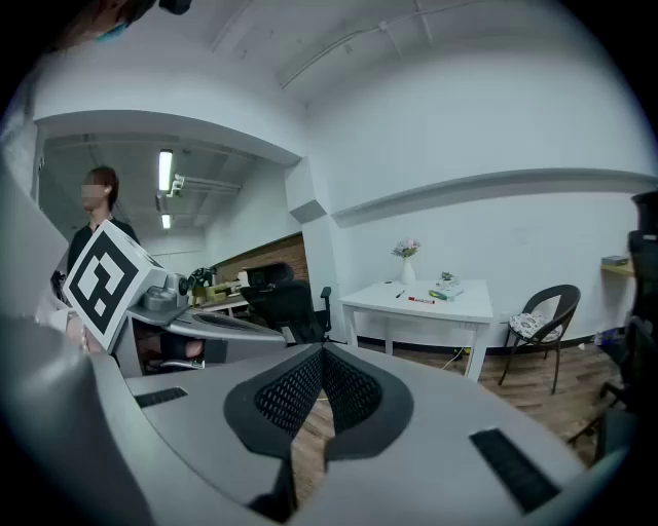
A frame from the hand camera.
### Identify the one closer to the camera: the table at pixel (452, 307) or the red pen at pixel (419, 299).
The table

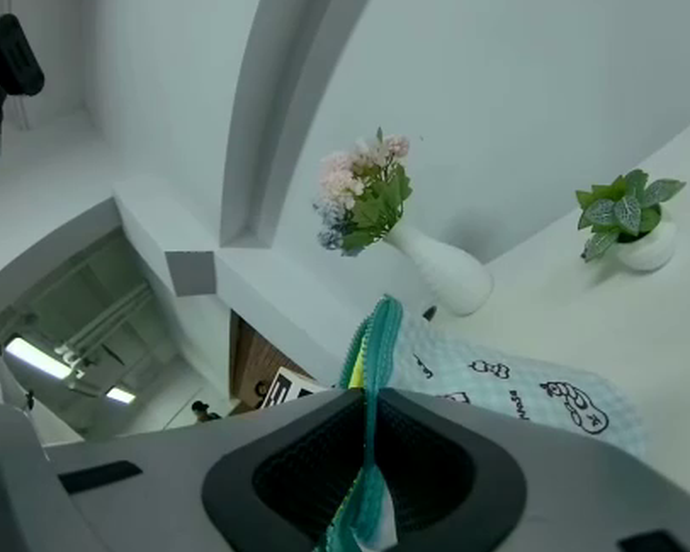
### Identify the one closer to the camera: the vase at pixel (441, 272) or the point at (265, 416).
The point at (265, 416)

